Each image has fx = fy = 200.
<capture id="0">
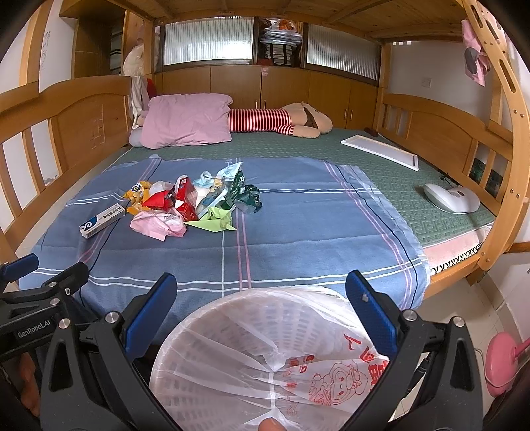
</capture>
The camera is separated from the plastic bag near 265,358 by 320 mm.
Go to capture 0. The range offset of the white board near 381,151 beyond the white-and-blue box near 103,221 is 664 mm.
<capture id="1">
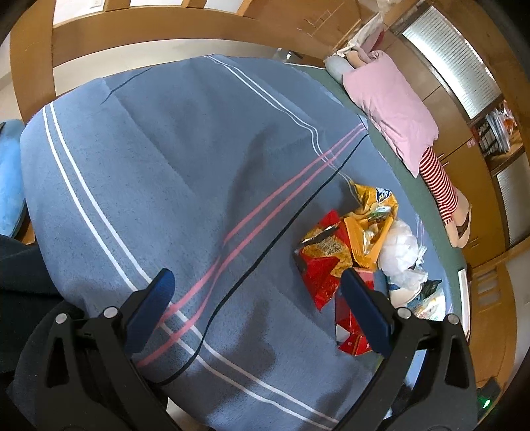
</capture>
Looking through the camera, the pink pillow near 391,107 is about 577 mm away.
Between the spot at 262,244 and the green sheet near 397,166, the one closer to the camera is the spot at 262,244.
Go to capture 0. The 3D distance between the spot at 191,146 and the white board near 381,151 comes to 1087 mm.
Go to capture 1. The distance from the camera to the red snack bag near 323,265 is 176 mm.
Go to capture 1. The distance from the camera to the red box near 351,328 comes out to 166 mm.
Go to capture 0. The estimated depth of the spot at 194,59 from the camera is 1174 mm.
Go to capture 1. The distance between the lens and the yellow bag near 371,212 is 223 mm.
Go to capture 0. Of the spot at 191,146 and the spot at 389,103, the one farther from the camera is the spot at 389,103.
